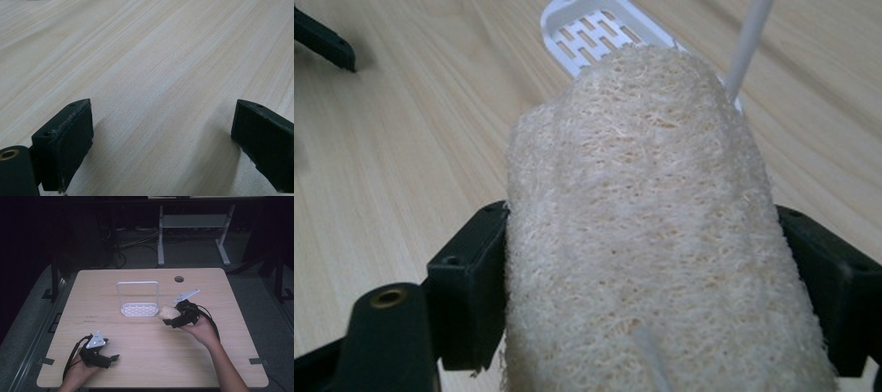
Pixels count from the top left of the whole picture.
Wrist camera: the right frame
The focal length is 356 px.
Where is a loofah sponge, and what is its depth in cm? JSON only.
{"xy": [649, 245], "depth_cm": 6.4}
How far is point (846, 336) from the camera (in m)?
0.07
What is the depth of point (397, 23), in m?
0.29
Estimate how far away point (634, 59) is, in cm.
8.1
